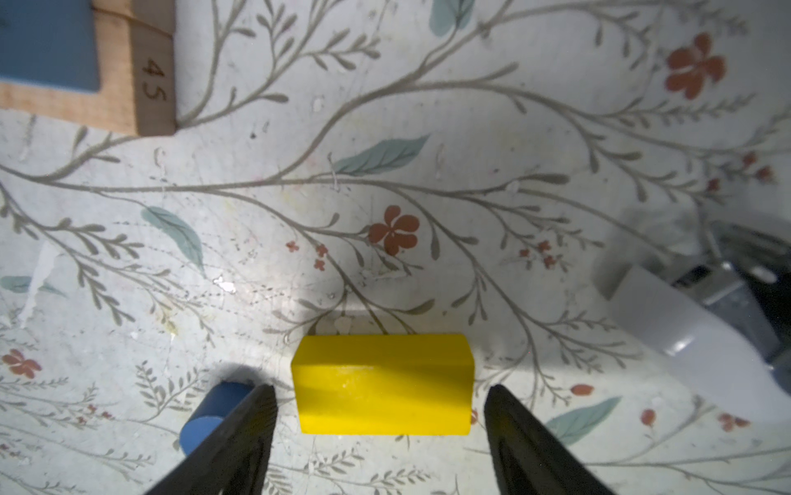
gripper has to go left to reach the blue cylinder seen at [209, 411]?
Answer:
yep
How far to the left or right of where the gripper is pointing is the yellow bar seen at [383, 384] (millimetres)?
Answer:
right: 2
Vertically, in the tool's frame, how far is it from the tool tip's line to the yellow bar seen at [383, 384] (millimetres)?
Answer:
up: 8
